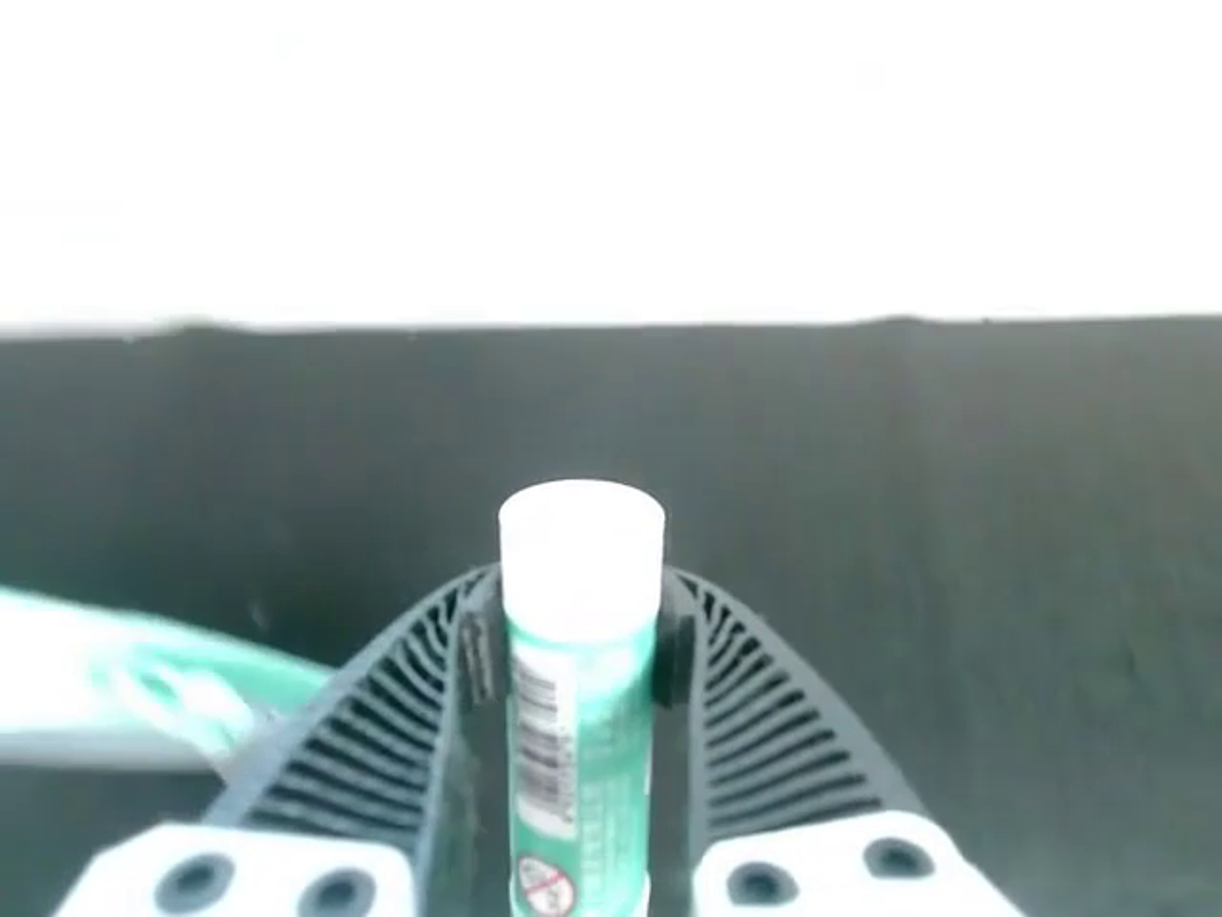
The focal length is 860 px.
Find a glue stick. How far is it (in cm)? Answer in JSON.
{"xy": [579, 539], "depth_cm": 11.8}
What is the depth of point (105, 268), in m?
0.51
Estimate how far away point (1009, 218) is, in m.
0.48
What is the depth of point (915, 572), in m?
0.40
